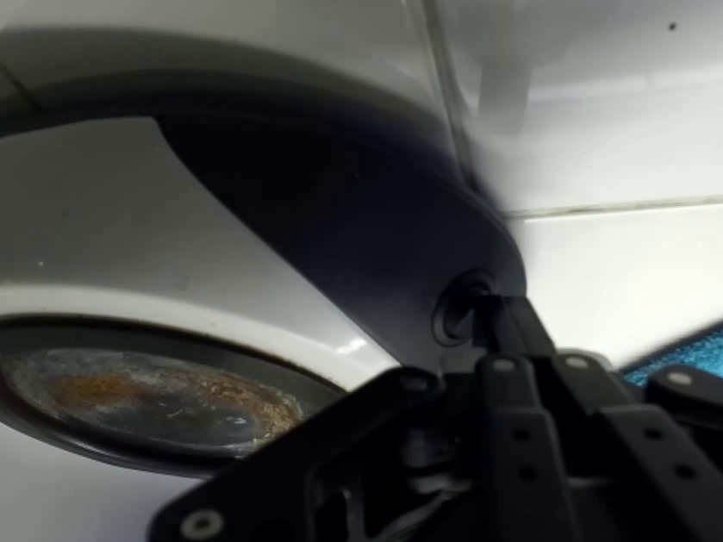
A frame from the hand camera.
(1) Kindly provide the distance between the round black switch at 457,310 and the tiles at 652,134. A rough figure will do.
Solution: approx 7 cm
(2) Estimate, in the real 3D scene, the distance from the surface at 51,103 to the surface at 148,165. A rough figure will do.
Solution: Roughly 5 cm.
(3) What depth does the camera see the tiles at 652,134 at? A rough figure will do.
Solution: The camera is 16 cm from the tiles at 652,134.
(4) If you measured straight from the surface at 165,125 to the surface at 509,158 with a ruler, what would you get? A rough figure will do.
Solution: Roughly 9 cm.
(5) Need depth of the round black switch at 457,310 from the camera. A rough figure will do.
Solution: 17 cm or so.
